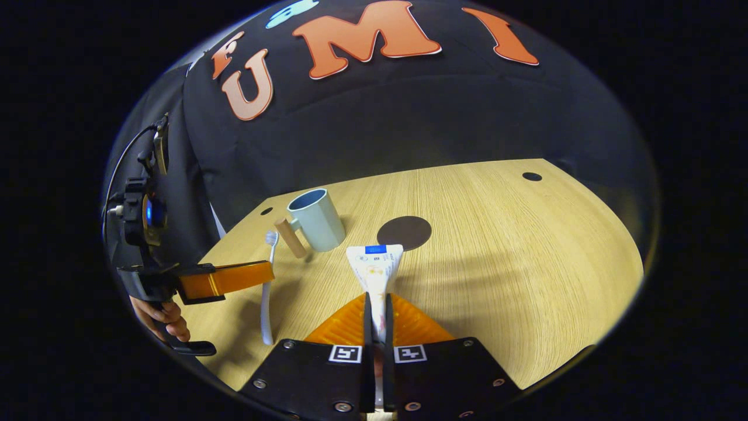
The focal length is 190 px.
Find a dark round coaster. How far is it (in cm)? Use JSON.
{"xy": [404, 232], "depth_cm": 29.5}
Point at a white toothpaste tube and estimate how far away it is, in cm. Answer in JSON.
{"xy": [375, 266], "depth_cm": 14.3}
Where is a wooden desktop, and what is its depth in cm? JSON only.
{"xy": [497, 257], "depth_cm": 20.2}
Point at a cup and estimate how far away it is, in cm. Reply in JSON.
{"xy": [315, 219], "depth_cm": 27.0}
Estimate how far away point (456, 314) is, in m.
0.159
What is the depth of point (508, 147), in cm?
37.2
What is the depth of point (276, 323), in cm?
19.1
